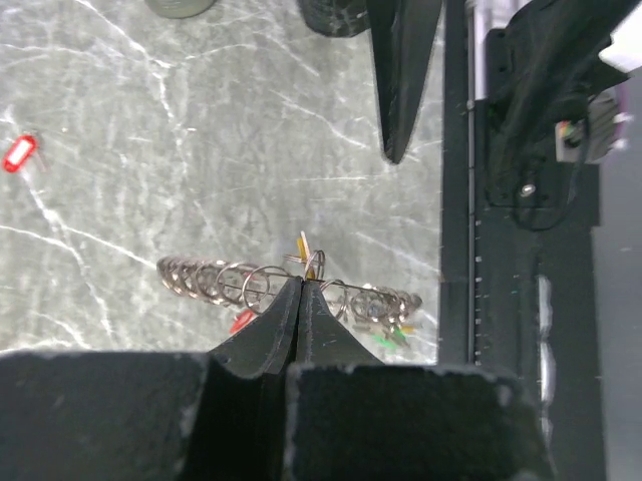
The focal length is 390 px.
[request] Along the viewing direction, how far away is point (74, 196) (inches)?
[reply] Somewhere near 17.4 in.
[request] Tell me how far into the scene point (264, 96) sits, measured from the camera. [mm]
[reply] About 443 mm.
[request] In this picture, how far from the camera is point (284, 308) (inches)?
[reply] About 4.4 in from the camera.
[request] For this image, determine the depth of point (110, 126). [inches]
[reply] Somewhere near 17.7 in.
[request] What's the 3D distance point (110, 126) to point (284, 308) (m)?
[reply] I get 0.439 m.
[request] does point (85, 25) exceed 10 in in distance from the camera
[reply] Yes.
